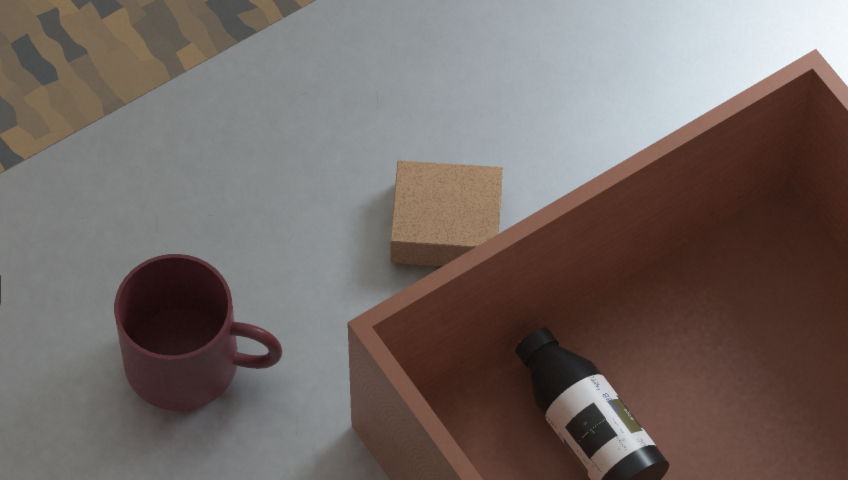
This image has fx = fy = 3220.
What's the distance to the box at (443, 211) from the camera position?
240 centimetres.

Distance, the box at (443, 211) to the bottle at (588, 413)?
20 centimetres.

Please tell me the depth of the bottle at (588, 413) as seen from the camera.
231 centimetres.

